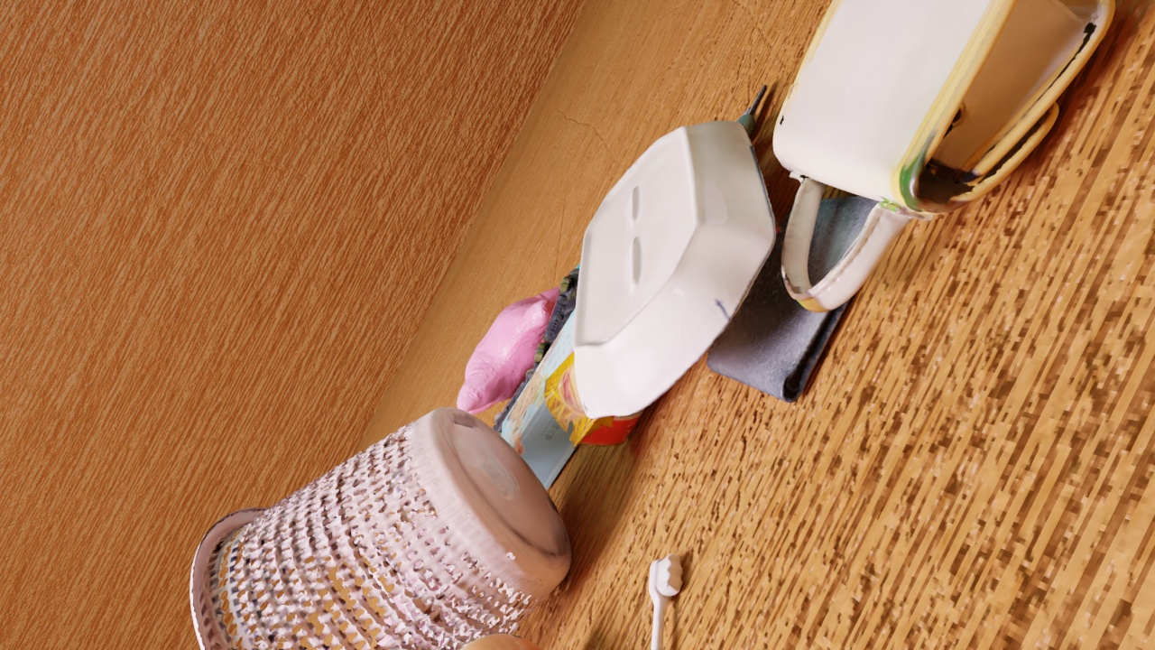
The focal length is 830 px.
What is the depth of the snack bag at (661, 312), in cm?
57.0
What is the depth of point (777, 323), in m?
0.457
